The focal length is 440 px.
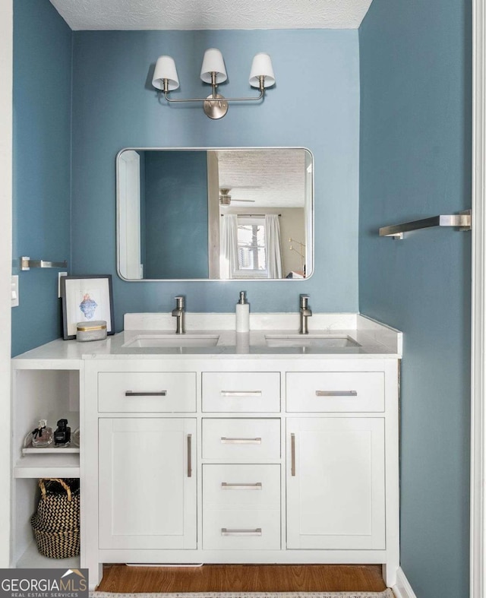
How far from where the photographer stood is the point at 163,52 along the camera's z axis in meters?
2.19

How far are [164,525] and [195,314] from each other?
0.96m

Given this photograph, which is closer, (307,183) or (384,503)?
(384,503)

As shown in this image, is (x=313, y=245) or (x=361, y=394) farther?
(x=313, y=245)

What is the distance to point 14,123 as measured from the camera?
1.67 m

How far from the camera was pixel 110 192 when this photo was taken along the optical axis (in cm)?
221

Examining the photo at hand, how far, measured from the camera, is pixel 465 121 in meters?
1.08

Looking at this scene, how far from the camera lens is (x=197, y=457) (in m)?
1.65

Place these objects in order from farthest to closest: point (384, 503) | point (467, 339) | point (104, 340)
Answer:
point (104, 340) → point (384, 503) → point (467, 339)

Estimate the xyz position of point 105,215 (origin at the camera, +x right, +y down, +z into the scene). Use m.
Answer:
(-0.70, -0.42, 2.22)

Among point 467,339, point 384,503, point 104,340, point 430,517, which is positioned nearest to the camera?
point 467,339

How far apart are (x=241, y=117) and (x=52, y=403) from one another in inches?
63.8

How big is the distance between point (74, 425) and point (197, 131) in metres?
1.56

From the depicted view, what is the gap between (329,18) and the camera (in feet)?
6.88

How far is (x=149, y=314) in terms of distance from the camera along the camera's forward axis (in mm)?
2215

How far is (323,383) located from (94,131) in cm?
165

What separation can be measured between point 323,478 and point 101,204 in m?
1.64

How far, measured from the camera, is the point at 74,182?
221 cm

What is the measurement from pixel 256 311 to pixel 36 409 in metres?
1.09

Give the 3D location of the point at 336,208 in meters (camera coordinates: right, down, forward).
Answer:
(0.47, -0.46, 2.21)

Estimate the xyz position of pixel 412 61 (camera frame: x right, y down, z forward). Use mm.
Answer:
(557, -780, 1441)

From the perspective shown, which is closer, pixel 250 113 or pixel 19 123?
pixel 19 123

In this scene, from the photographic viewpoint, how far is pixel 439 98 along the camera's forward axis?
1234mm
